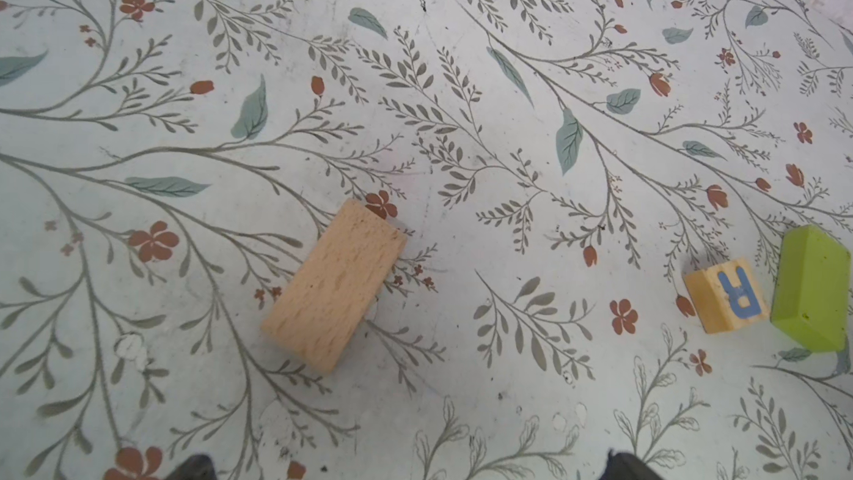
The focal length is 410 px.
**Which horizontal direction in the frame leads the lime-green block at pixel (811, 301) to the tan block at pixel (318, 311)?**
left

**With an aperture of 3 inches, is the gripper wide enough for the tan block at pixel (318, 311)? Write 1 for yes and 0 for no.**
1

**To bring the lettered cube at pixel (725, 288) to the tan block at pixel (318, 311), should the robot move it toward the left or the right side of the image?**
left

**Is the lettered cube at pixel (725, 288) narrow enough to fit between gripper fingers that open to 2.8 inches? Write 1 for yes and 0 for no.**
1

